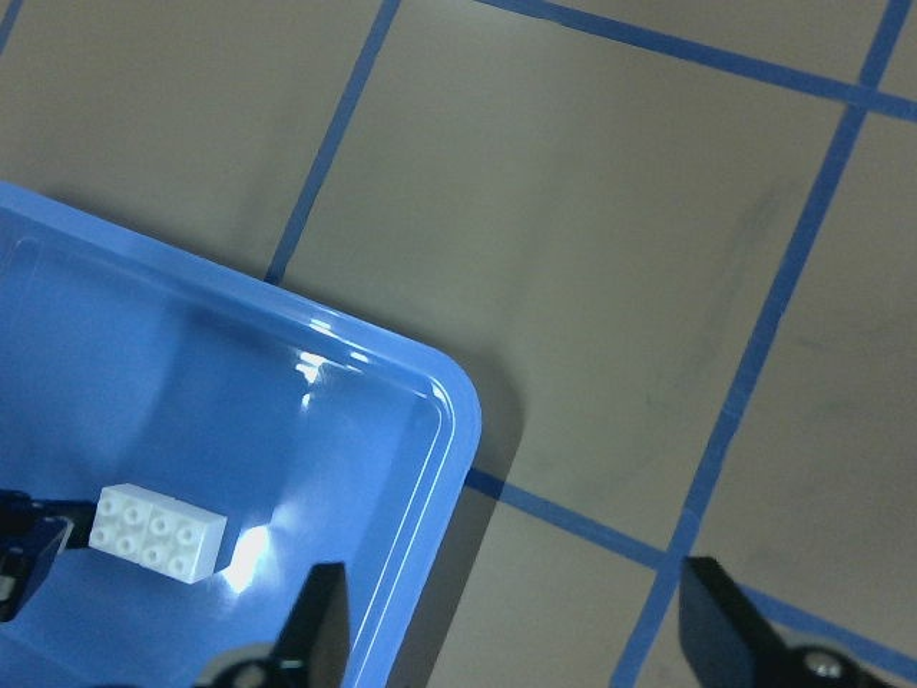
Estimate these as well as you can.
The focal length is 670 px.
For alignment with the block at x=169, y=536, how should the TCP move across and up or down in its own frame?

Left by 163mm / down by 58mm.

